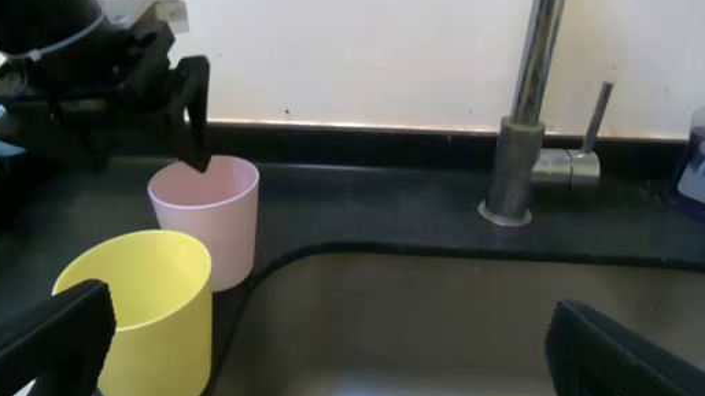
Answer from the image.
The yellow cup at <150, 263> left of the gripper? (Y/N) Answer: Y
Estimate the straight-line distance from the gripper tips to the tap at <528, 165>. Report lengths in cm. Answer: ~35.2 centimeters
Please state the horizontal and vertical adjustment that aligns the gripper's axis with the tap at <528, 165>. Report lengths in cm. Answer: right: 17.2 centimeters and down: 12.0 centimeters
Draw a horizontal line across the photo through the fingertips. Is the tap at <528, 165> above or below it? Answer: above
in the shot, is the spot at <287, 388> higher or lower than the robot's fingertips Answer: lower
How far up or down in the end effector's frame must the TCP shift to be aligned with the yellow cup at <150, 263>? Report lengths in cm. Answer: down: 10.6 centimeters
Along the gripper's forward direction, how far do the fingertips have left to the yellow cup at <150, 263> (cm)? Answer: ~13.3 centimeters
